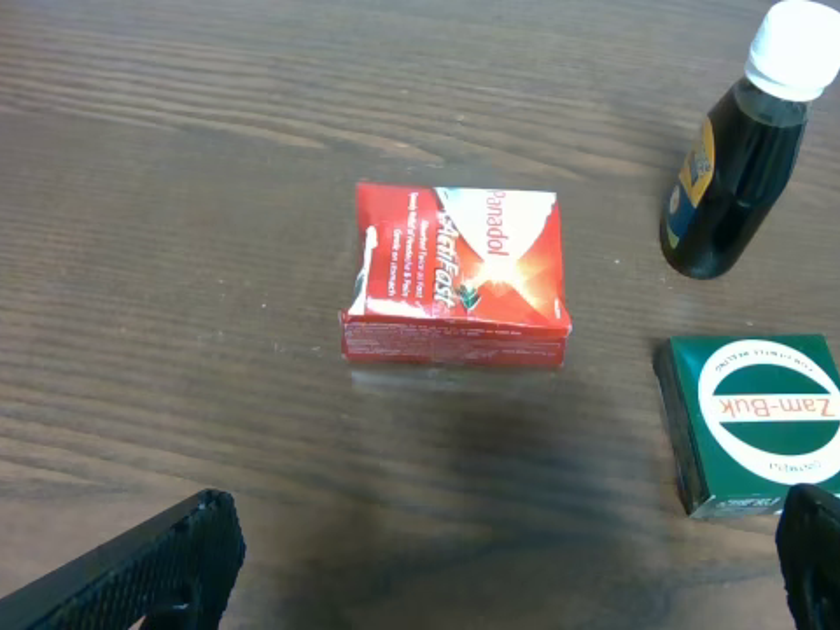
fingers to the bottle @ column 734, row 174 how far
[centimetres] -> About 18cm.
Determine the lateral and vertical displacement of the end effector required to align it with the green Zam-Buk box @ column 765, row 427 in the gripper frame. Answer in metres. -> Right: 0.10m, down: 0.05m.
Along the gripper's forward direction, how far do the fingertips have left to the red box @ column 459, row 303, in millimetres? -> About 119mm.
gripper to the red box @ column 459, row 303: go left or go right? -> Left.
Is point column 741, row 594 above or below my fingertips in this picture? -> Below.
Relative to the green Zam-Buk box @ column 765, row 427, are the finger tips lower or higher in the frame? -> Lower.
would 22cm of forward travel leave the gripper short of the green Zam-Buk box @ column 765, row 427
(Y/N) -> N.
